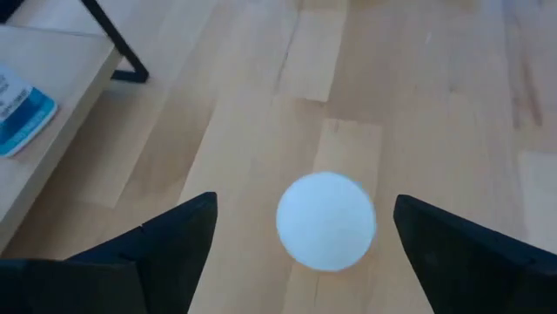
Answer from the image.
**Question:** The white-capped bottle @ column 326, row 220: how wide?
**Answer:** 45 millimetres

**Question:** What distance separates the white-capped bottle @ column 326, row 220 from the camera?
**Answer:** 127 millimetres

